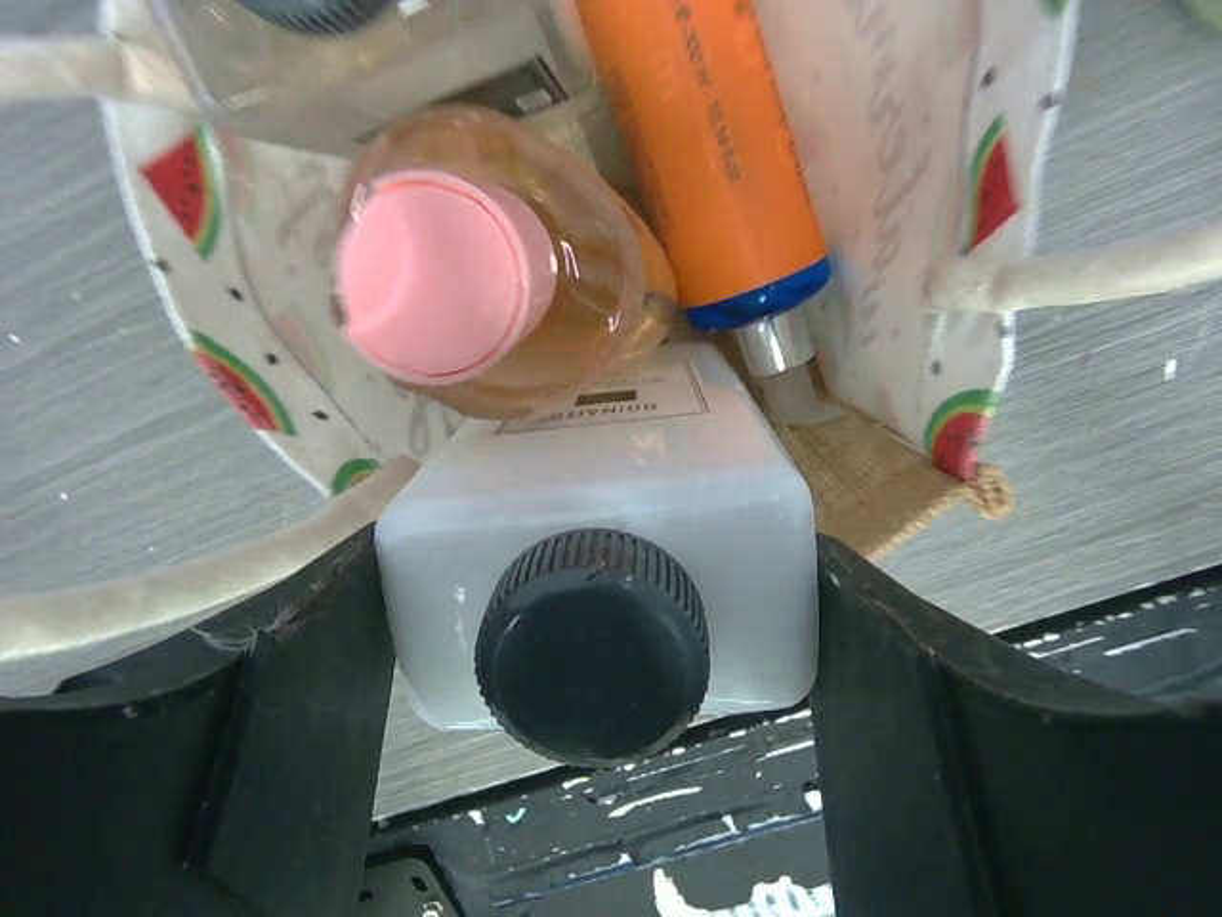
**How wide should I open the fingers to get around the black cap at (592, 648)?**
about 0.034 metres

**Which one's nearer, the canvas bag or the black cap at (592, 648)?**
the black cap

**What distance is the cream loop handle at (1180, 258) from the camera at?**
about 0.124 metres

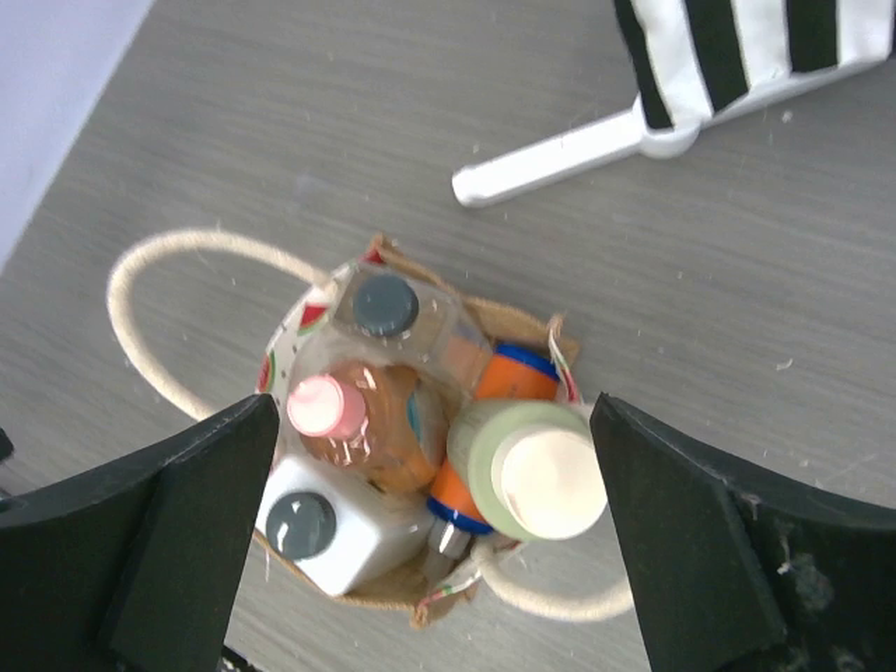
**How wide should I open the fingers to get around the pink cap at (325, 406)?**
about 0.039 metres

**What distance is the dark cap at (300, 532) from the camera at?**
about 0.281 metres

